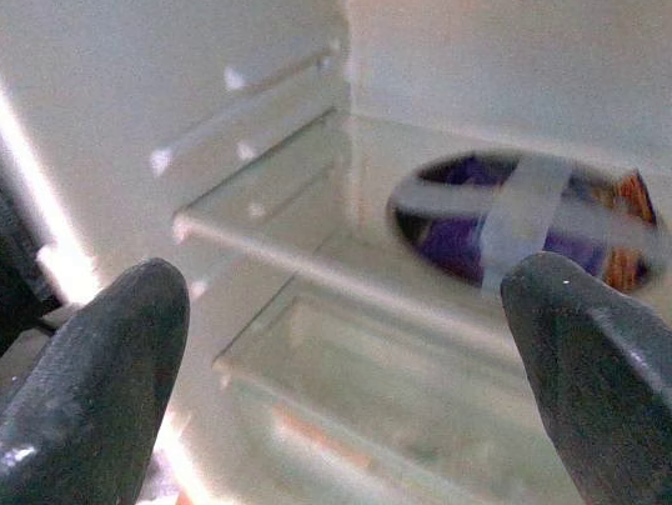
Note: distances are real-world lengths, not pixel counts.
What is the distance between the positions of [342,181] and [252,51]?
206mm

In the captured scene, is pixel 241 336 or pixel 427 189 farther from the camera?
pixel 241 336

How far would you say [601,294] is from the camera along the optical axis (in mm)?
79

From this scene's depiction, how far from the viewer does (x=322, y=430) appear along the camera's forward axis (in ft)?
1.456

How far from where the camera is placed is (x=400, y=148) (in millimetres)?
513

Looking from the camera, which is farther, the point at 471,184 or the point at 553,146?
the point at 553,146

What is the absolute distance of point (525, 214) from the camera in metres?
0.291

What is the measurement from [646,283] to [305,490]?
0.465 metres

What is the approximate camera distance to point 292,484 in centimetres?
59.4

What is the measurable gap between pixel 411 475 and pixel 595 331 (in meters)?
0.371

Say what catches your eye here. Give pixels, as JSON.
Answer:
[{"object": "packet", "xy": [576, 250]}]

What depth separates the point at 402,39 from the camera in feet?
1.469

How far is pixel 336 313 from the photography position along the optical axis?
557 mm

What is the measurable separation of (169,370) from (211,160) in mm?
318

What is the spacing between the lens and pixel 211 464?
53.6 centimetres

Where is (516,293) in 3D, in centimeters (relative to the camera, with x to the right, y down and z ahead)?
(3.5, 0.8, 9.9)

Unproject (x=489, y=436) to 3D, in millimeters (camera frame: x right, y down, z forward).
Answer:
(142, 171, 475)

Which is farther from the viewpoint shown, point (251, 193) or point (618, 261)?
point (251, 193)
